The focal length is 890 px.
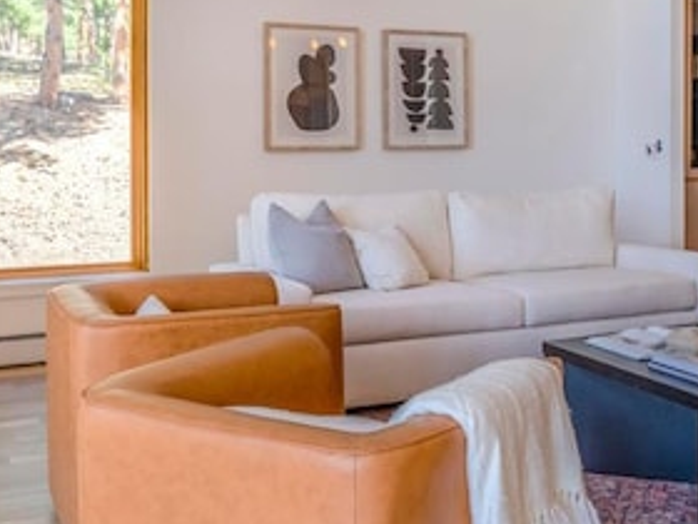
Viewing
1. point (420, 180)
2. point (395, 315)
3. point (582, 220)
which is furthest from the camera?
point (420, 180)

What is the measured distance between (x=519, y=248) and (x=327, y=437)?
130 inches

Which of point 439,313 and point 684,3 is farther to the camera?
point 684,3

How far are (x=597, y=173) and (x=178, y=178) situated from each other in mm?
2862

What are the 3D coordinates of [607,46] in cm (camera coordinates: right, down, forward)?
(181, -151, 597)

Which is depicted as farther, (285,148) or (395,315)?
(285,148)

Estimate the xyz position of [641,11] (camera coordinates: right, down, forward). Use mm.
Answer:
(1999, -1707, 5773)

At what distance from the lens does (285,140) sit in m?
5.28

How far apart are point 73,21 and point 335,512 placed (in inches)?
165

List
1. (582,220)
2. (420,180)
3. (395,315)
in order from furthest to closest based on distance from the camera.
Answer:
(420,180) → (582,220) → (395,315)

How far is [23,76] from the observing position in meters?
4.92

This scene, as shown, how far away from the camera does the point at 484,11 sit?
5.63 meters

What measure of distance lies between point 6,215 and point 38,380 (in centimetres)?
91

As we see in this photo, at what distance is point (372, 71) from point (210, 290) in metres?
2.69

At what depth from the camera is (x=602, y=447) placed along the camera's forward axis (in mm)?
3177

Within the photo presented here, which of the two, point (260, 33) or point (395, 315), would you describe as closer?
point (395, 315)

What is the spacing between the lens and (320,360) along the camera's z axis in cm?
247

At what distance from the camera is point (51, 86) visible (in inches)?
196

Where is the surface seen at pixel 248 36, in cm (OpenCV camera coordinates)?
(-58, -131, 516)

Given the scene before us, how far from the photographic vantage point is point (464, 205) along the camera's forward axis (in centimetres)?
468

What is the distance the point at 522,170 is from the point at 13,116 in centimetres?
309

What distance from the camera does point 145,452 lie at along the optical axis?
5.51 feet

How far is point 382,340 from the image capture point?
12.8 feet
